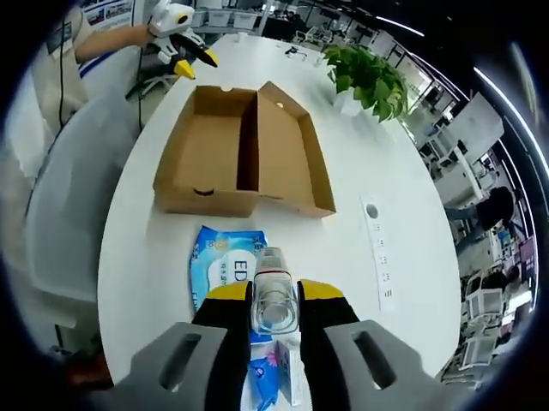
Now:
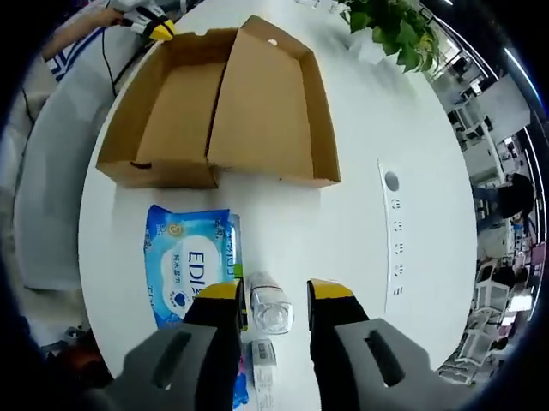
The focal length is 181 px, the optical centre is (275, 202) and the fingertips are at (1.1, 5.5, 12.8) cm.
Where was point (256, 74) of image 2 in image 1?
[275, 134]
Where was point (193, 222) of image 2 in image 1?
[235, 239]
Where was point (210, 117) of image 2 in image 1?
[238, 160]
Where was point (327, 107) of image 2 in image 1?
[322, 157]
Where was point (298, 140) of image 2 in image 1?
[303, 183]
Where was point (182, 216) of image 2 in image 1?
[227, 234]
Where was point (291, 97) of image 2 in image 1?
[296, 151]
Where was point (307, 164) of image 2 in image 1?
[310, 199]
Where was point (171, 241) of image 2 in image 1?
[217, 253]
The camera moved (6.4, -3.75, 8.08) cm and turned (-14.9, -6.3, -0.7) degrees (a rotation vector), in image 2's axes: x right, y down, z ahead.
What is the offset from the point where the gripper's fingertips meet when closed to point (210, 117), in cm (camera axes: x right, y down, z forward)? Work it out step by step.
Match in image 1: (238, 160)
Lens distortion: too large to triangulate
Depth by eye: about 25.8 cm
Right of the camera: about -10.5 cm
Down from the camera: about -13.8 cm
Offset = (right, down, depth) - fingertips = (-10.5, -13.8, 25.8) - (1.1, 5.5, 12.8) = (-11.6, -19.3, 13.0) cm
Is that point where the fingertips would close? no
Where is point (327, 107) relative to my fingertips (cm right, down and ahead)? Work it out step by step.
Match in image 1: (322, 157)
Lens distortion: too large to triangulate
Depth by eye: about 24.3 cm
Right of the camera: about 8.0 cm
Down from the camera: about -14.6 cm
Offset = (right, down, depth) - fingertips = (8.0, -14.6, 24.3) - (1.1, 5.5, 12.8) = (6.9, -20.1, 11.5) cm
Is that point where the fingertips would close? no
